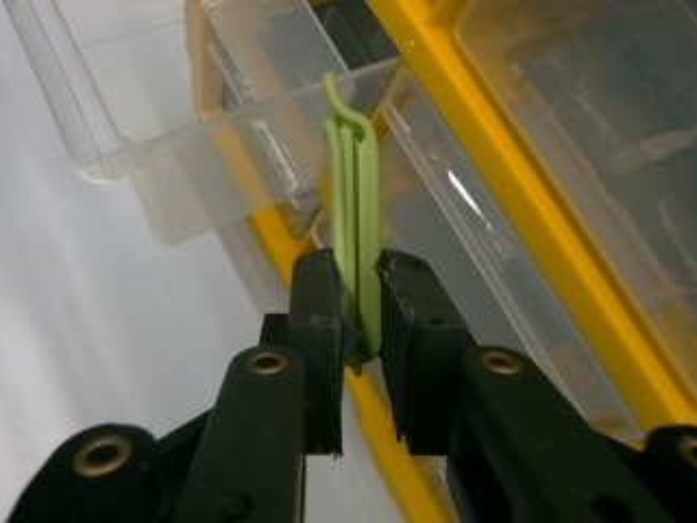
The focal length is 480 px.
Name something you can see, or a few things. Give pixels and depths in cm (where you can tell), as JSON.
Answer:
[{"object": "thin light-green plastic clip", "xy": [351, 232], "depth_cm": 8.7}, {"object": "pulled-out clear drawer", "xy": [186, 142]}]

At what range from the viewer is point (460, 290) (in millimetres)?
177

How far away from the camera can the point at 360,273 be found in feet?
0.294

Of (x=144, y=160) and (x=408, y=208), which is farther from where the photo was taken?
(x=408, y=208)

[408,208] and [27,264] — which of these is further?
[27,264]

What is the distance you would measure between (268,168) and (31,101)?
0.251 m

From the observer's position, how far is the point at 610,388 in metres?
0.126

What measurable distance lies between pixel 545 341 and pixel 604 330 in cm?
2.3

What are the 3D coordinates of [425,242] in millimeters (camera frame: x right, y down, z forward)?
(29, -7, 182)

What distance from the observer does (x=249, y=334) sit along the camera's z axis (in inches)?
11.86

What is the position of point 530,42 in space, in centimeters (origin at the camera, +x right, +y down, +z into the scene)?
(4.6, -5.5, 12.2)

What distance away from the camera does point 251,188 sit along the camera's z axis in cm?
17.3

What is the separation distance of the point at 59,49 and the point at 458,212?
0.401ft

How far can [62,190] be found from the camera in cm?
29.6

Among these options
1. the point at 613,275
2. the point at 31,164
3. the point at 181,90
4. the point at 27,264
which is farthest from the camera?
the point at 181,90

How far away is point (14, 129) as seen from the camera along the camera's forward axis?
300 mm

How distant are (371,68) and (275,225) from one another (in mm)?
178

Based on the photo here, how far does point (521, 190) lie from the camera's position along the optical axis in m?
0.122
